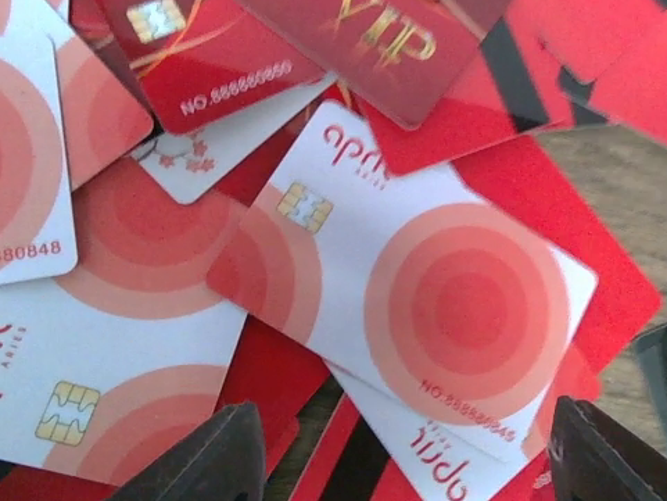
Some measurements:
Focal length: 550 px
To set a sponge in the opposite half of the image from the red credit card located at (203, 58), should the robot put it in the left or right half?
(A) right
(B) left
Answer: A
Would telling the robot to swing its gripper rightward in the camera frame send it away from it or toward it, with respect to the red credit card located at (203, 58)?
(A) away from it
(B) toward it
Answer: A
